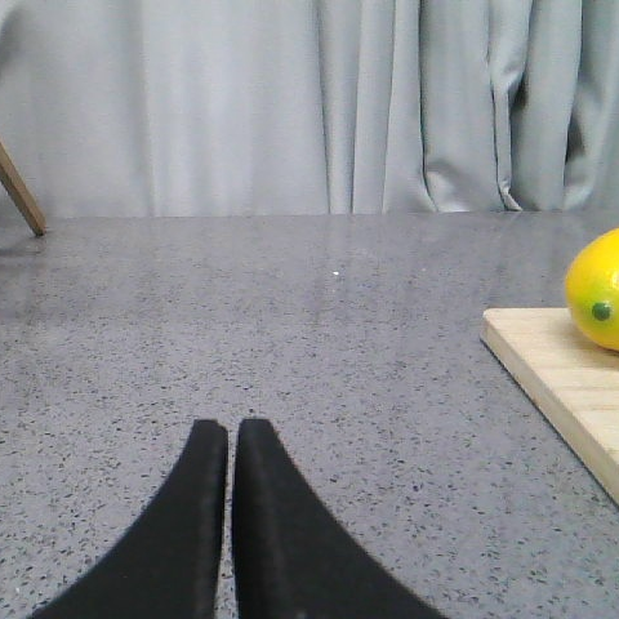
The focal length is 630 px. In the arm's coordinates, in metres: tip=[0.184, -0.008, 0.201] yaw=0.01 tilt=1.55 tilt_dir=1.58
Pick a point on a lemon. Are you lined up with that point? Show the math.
Lemon: at (610, 289)
Going straight down, the gripper lands: below the picture
Error right in the picture: about 0.181 m
Error up in the picture: about 0.181 m
Picture right, in the arm's axes = (cos(yaw), sin(yaw)) = (cos(0.01), sin(0.01)) = (1.000, 0.010)
Picture up, in the arm's axes = (-sin(yaw), cos(yaw)) = (-0.010, 1.000)
Move = error right * picture right + error up * picture up = 0.181 * (1.000, 0.010) + 0.181 * (-0.010, 1.000) = (0.179, 0.183) m
Target = tip + move = (0.184, -0.008) + (0.179, 0.183) = (0.363, 0.175) m
Distance to move = sqrt(0.179^2 + 0.183^2) = 0.256 m
Lined up (within 0.02 m)? 0.256 >= 0.02, so no
